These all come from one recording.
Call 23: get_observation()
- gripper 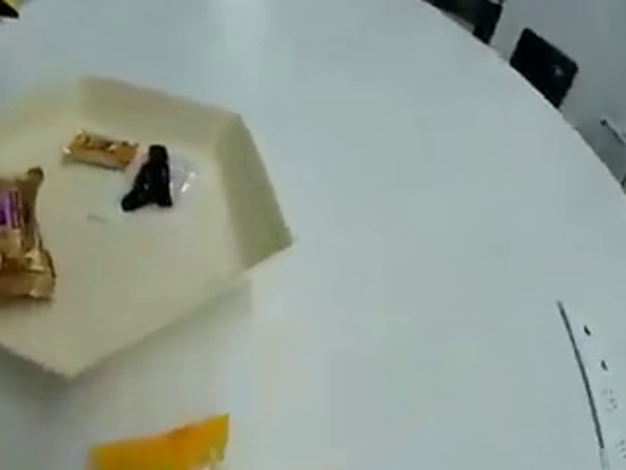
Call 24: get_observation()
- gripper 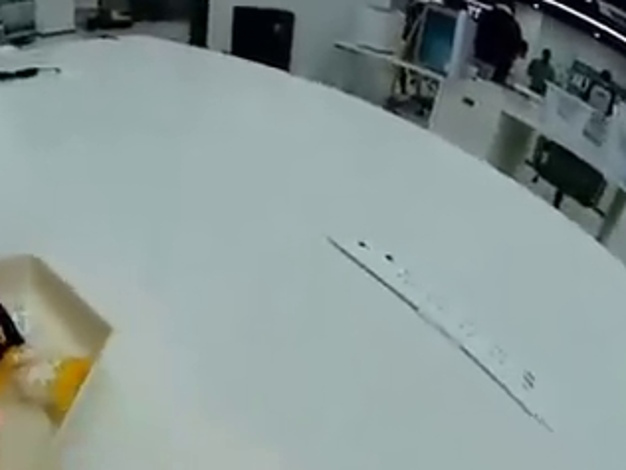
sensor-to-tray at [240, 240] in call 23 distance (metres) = 0.215
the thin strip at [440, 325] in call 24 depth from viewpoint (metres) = 0.390
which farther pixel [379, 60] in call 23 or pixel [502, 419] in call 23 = pixel [379, 60] in call 23
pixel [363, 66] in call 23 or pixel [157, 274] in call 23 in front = pixel [157, 274] in call 23
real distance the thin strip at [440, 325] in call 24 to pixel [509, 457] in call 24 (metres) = 0.144
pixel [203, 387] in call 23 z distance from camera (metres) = 0.164
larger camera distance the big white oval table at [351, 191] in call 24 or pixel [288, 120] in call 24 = pixel [288, 120] in call 24
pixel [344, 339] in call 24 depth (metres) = 0.344
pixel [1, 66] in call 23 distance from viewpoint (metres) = 0.300
